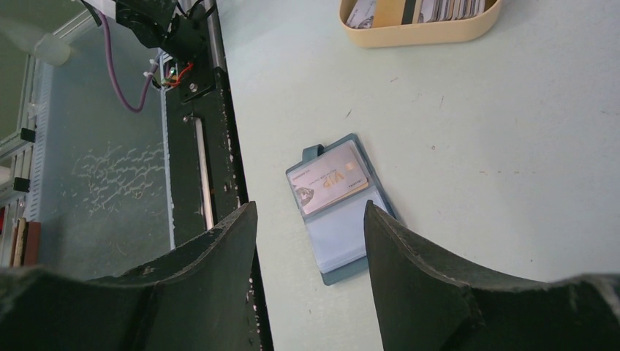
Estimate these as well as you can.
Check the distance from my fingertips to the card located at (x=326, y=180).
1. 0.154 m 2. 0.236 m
2. 0.236 m
